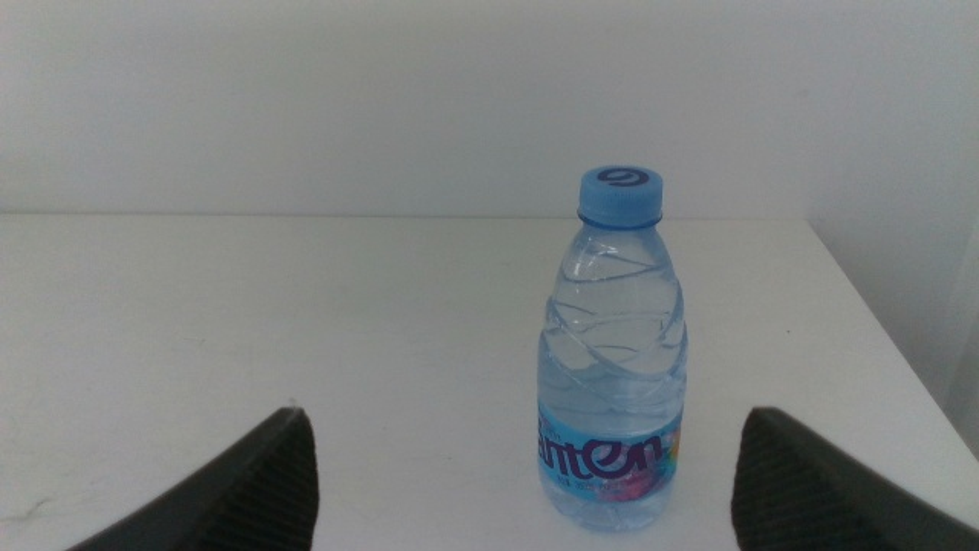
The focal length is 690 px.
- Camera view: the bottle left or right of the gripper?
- My answer: right.
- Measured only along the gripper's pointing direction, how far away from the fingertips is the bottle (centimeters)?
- Roughly 14.0 cm.
